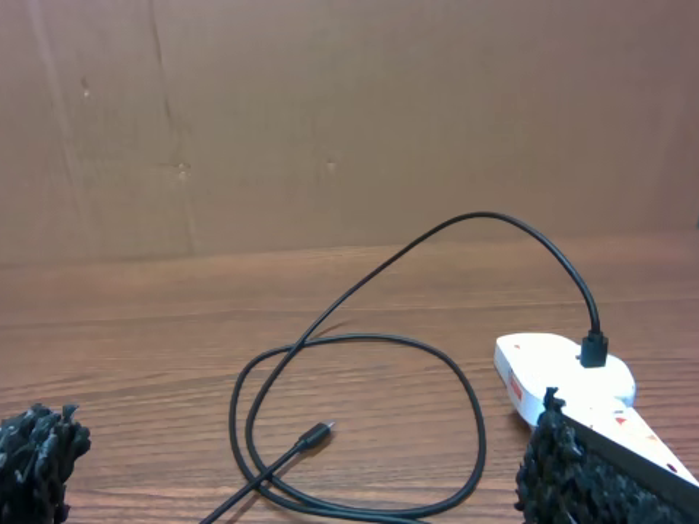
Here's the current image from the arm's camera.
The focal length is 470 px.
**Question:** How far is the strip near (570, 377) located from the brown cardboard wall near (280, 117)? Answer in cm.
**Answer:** 42.0 cm

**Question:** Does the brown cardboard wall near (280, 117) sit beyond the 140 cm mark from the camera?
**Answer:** no

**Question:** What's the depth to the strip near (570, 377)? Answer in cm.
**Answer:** 30.3 cm

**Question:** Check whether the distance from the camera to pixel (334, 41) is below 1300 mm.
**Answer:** yes

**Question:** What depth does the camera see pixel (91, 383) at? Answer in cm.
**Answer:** 39.0 cm

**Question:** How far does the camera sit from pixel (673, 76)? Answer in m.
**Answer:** 0.567 m

